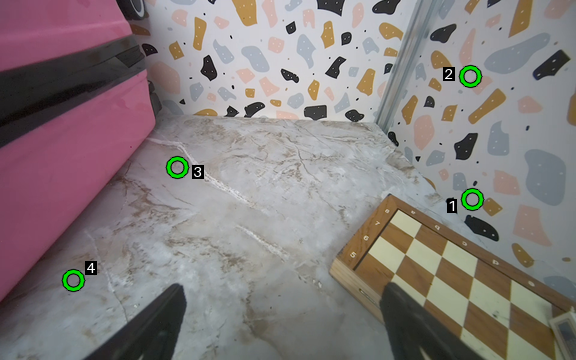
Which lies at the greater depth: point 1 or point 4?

point 1

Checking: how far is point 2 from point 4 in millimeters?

543mm

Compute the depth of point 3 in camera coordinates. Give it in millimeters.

302mm

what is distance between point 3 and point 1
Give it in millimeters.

450mm

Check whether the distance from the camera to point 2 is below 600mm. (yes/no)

yes

